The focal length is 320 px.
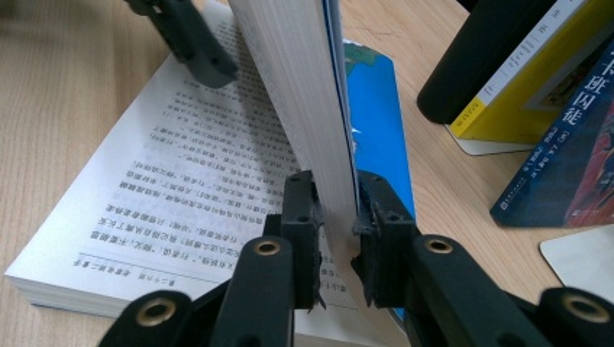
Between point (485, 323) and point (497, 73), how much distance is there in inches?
9.96

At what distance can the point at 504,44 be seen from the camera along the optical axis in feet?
0.770

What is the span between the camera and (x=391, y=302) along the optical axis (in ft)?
0.259

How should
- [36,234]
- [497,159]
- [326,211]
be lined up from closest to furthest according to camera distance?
[326,211] < [36,234] < [497,159]

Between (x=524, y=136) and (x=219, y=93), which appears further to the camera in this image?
(x=524, y=136)

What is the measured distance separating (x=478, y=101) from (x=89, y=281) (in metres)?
0.286

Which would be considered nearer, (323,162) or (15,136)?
(323,162)

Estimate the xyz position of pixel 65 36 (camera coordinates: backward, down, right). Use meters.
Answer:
(-0.226, -0.099, -0.174)

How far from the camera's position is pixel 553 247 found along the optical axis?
0.236 m

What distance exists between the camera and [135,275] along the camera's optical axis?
0.109 meters

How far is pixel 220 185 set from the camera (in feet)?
0.556

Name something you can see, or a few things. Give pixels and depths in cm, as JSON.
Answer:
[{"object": "yellow-covered book", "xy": [535, 101], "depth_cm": 26.6}, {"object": "black-spined book", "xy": [500, 49], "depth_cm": 23.8}]

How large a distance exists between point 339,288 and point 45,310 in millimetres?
125

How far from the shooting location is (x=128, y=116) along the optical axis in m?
0.174

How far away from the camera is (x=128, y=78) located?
219 mm

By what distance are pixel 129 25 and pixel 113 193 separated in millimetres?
185

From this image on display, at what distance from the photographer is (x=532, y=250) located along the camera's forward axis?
232 mm

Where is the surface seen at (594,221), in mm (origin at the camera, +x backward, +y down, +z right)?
(-265, 41, 244)
